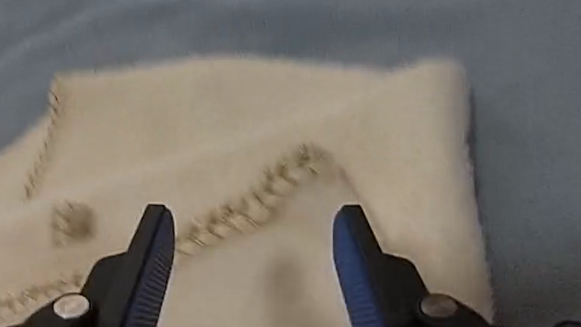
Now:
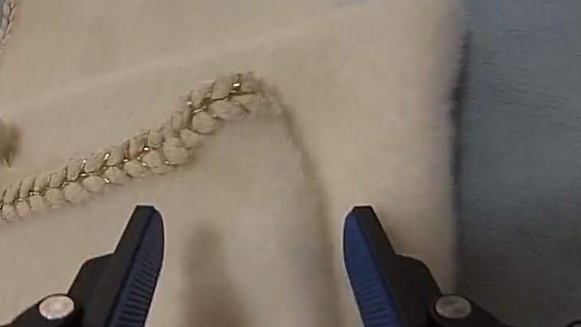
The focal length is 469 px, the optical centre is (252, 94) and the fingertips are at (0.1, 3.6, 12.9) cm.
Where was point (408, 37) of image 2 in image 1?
[429, 102]
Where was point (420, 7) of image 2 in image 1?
[436, 77]
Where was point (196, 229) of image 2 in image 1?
[283, 273]
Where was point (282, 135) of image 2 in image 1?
[343, 190]
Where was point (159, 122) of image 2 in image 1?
[240, 190]
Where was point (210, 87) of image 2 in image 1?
[282, 157]
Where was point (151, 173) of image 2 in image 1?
[238, 232]
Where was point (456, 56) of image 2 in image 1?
[466, 113]
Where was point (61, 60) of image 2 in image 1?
[121, 144]
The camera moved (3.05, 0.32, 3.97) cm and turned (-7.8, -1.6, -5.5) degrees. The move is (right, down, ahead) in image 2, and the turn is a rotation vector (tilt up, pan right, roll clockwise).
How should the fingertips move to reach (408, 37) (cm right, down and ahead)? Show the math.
In image 1: (429, 102)
Lens distortion: too large to triangulate
Depth by eye ≈ 14.6 cm
Right of the camera ≈ 5.1 cm
Down from the camera ≈ -1.8 cm
Offset = (right, down, depth) - fingertips = (5.1, -1.8, 14.6) - (0.1, 3.6, 12.9) = (5.0, -5.4, 1.7) cm
Would closing now pinch that exact spot? no
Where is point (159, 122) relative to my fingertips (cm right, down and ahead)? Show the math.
In image 1: (240, 190)
Lens distortion: small
Corrected for the turn = (240, 190) rotated by (7.8, 1.6, 5.5) degrees = (247, 124)
Shift in x = 247 - 159 = 88 px
Pixels from centre = 247 - 252 = -5 px
Depth = (focal length · move right - pixels from centre · move ahead) / shift = (469 · 3.05 - (-5) · 3.97) / 88 = (1430.45 - (-19.85)) / 88 = 1450.3 / 88 = 16.5 cm
Right of the camera = (x - centre x) · depth / focal length = (159 - 252) · 16.5 / 469 = -3.3 cm
Down from the camera = (y - centre y) · depth / focal length = (122 - 94) · 16.5 / 469 = 1.0 cm
Offset = (right, down, depth) - fingertips = (-3.3, 1.0, 16.5) - (0.1, 3.6, 12.9) = (-3.4, -2.6, 3.6) cm
Would closing now pinch that exact spot? no
